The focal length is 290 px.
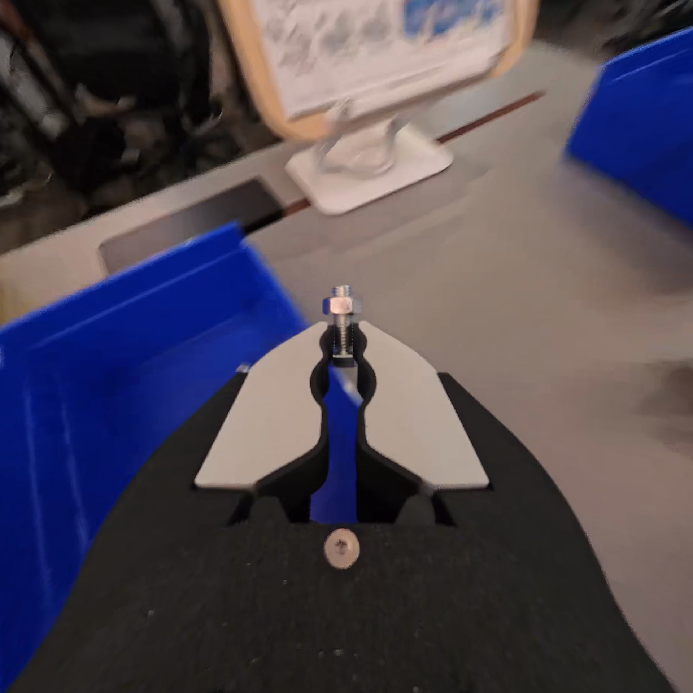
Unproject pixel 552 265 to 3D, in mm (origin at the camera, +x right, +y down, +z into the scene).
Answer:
(252, -99, 355)

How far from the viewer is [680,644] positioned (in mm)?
197

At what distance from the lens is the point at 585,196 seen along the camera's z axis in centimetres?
40.8

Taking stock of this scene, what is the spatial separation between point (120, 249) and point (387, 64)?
1.348 feet

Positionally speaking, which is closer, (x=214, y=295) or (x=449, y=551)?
(x=449, y=551)

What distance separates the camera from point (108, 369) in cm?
30.0

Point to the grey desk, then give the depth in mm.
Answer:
[487,300], 338 mm

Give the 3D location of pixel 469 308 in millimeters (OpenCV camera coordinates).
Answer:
(142, -44, 334)

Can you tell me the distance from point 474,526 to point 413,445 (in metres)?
0.02

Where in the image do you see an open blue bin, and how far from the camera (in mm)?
(123,337), 285 mm

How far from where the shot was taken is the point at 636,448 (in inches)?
10.07

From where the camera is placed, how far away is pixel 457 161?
18.16 inches

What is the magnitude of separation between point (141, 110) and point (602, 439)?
1.85 m

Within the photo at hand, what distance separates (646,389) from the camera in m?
0.28

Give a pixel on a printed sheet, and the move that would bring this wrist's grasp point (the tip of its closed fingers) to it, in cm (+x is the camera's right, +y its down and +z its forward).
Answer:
(375,45), offset (3.0, -29.1, 14.7)

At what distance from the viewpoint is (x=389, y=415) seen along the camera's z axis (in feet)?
0.26

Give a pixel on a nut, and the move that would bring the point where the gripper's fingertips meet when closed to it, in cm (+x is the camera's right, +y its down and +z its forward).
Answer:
(341, 305), offset (-0.1, -0.9, -1.4)

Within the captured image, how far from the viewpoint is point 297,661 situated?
3.8 cm

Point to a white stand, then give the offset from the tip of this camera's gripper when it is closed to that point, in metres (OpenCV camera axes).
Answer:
[371,169], offset (0.039, -0.265, 0.306)

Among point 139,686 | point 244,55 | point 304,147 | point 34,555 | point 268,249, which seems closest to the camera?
point 139,686

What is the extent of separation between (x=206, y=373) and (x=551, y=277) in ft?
1.35

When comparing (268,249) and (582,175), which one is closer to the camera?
(268,249)
